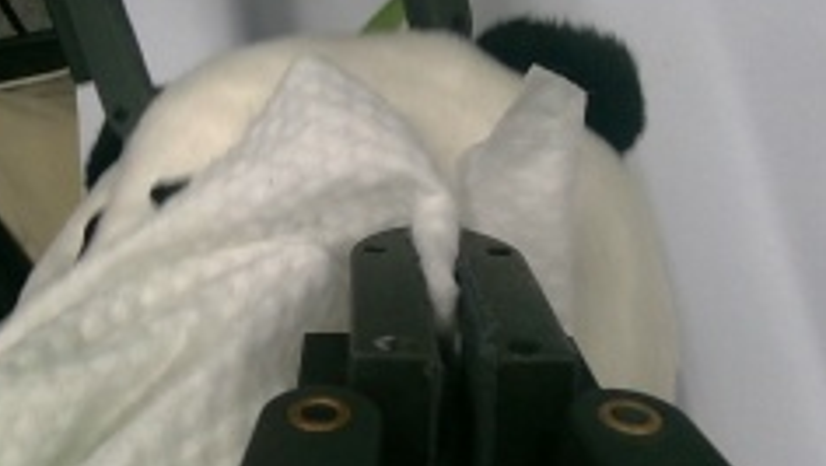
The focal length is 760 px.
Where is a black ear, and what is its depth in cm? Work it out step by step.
Location: (561, 47)
Endpoints: (516, 18), (641, 113)
Size in pixels = √((641 − 516)² + (113 − 18)²) = 157 px
Real size ≈ 4.9 cm
Depth = focal length × real size / size in pixels = 760 × 4.9 / 157 = 23.7 cm
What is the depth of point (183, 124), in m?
0.14
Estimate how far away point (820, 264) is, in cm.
21.6
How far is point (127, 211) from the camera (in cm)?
12.6
